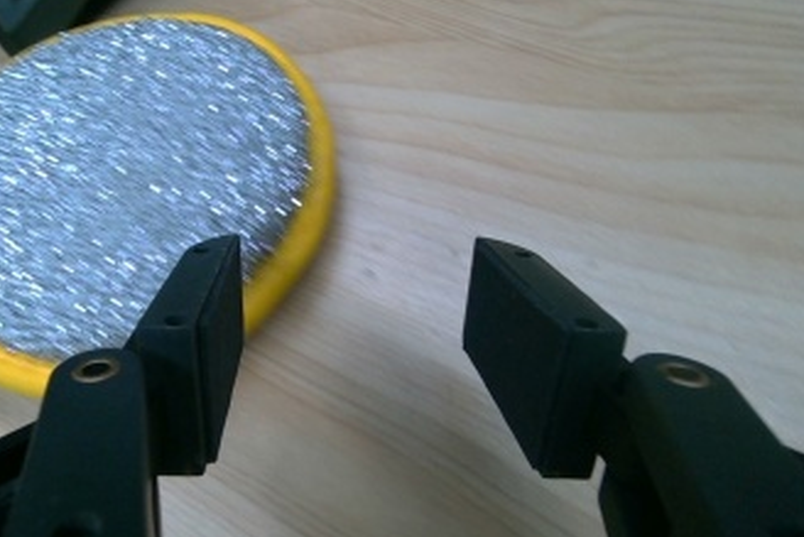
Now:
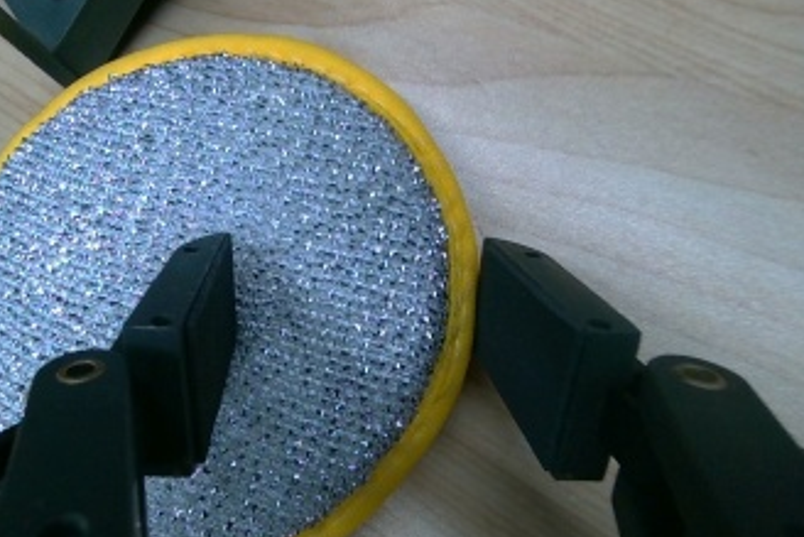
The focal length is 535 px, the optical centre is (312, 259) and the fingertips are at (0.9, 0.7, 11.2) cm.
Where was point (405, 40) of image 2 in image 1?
[281, 29]
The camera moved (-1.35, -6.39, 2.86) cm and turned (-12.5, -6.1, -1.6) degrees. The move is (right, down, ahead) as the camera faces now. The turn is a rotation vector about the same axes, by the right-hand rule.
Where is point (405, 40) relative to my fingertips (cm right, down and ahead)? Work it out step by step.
Same point in image 1: (281, 29)
Lens distortion: small
Corrected for the turn = (281, 29) rotated by (12.5, 6.1, 1.6) degrees = (347, -127)
Shift in y = -127 - 40 = -167 px
Pixels from centre = -127 - 259 = -386 px
Depth = (focal length · move down - pixels from centre · move ahead) / shift = (535 · (-6.39) - (-386) · 2.86) / (-167) = (-3418.65 - (-1103.96)) / (-167) = -2314.69 / (-167) = 13.9 cm
Right of the camera = (x - centre x) · depth / focal length = (405 - 312) · 13.9 / 535 = 2.4 cm
Down from the camera = (y - centre y) · depth / focal length = (40 - 259) · 13.9 / 535 = -5.7 cm
Offset = (right, down, depth) - fingertips = (2.4, -5.7, 13.9) - (0.9, 0.7, 11.2) = (1.5, -6.4, 2.7) cm
Between the fingers? no
